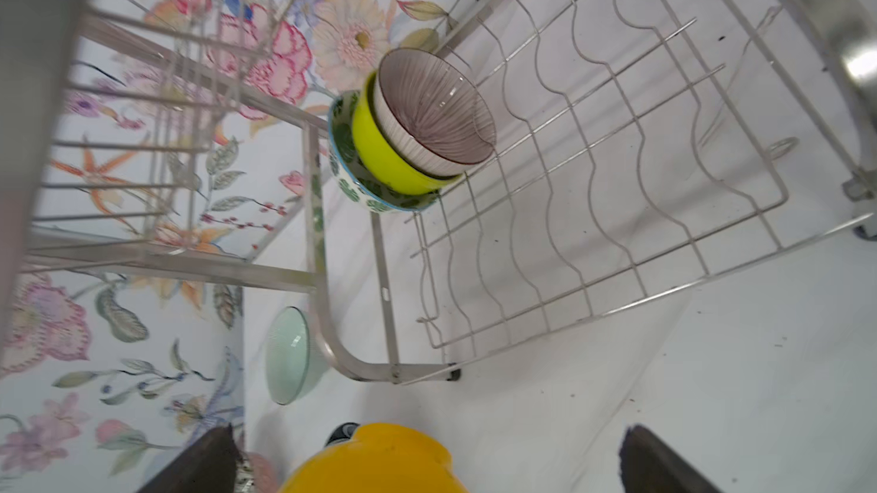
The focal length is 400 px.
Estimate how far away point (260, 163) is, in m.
0.65
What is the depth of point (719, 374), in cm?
24.8
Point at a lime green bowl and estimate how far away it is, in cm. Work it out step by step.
Pixel: (392, 170)
Endpoints: (358, 103), (427, 192)
Size in pixels = √((427 − 358)² + (192 − 103)²) = 113 px
Actual size ≈ 8.7 cm
Depth = focal length × actual size / size in pixels = 400 × 8.7 / 113 = 30.8 cm
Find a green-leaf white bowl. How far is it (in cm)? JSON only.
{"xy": [361, 187], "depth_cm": 32.5}
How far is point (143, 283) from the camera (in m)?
0.73
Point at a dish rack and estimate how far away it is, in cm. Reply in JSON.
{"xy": [604, 84], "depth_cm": 31.1}
